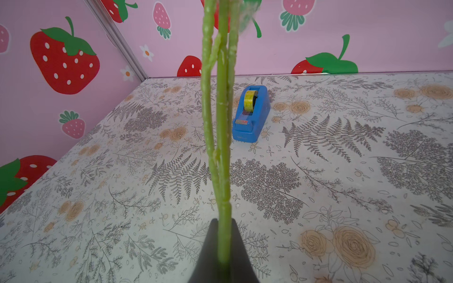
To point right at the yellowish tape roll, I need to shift 48 mm to the right and 15 mm up.
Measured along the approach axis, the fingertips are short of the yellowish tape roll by 257 mm.
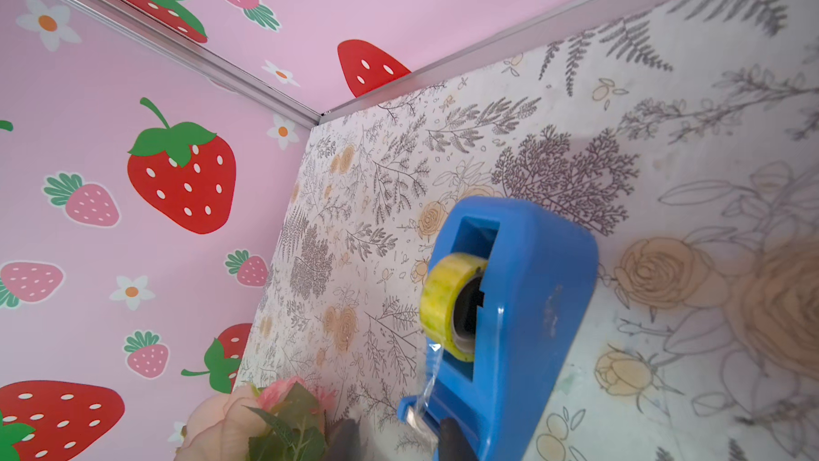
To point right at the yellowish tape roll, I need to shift 18 mm to the right and 19 mm up.
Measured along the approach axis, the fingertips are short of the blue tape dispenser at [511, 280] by 39 mm.
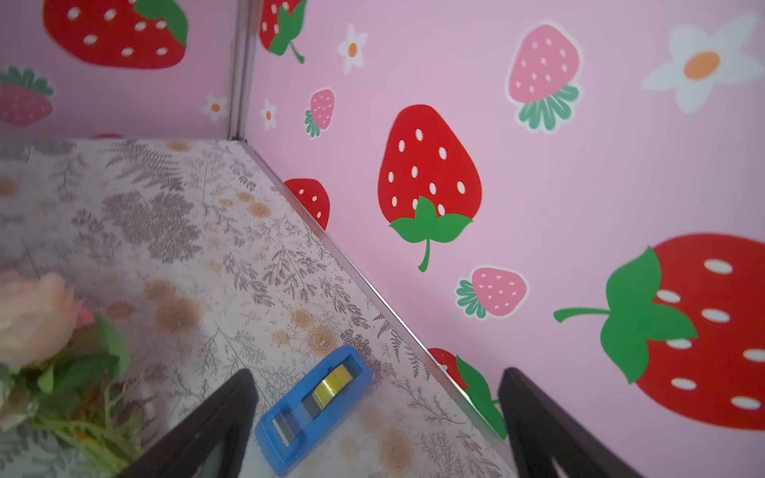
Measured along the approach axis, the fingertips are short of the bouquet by 79 mm.
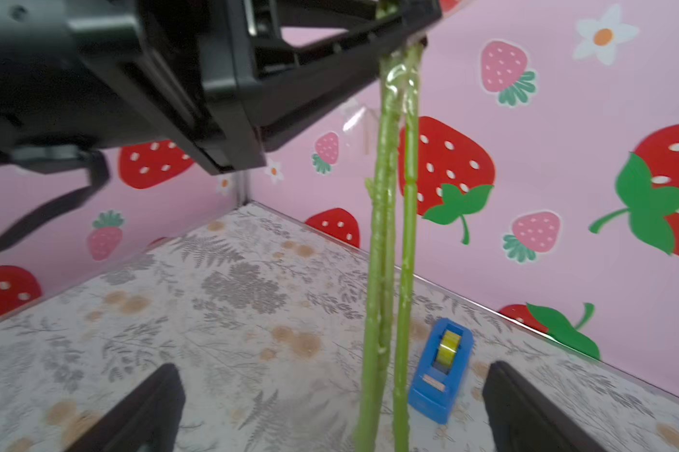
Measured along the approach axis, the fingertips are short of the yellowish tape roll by 245 mm.
